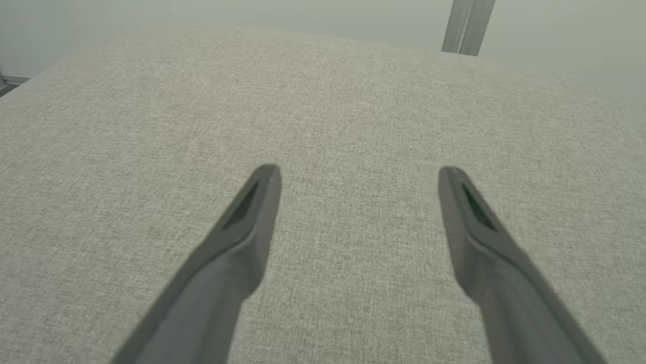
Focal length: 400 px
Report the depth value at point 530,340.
Roughly 62 mm

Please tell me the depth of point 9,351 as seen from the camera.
Roughly 175 mm

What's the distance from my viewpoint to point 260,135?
Roughly 284 mm

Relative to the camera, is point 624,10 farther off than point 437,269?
Yep

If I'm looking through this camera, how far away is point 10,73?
Roughly 933 mm

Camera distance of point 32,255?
Roughly 208 mm

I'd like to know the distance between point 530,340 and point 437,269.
Roughly 149 mm

